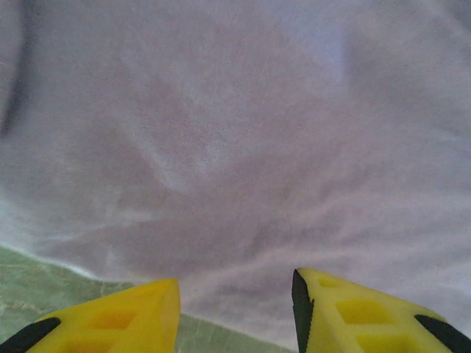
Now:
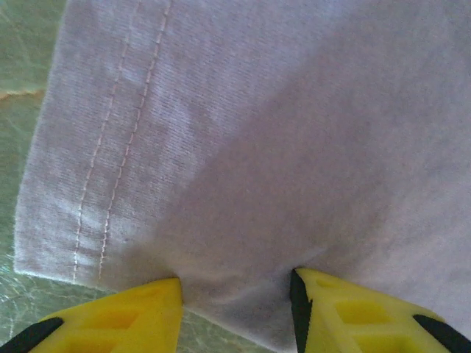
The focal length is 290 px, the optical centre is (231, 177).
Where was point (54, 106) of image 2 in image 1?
out of view
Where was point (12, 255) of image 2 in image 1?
out of view
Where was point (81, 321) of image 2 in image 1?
on the gripper
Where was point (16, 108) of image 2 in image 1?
out of view
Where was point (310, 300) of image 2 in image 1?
on the gripper
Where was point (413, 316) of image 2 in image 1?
on the gripper
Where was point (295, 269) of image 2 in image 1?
on the gripper
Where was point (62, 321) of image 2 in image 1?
on the gripper
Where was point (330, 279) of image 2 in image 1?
on the gripper
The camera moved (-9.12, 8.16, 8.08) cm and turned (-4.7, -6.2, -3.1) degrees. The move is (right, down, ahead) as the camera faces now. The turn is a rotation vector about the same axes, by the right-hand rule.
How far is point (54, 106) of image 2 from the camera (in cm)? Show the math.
Match in image 1: out of view, so can't triangulate
Depth by eye ~ 7.5 cm
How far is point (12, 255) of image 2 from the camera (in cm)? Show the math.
Match in image 1: out of view, so can't triangulate
Depth by eye ~ 9.5 cm
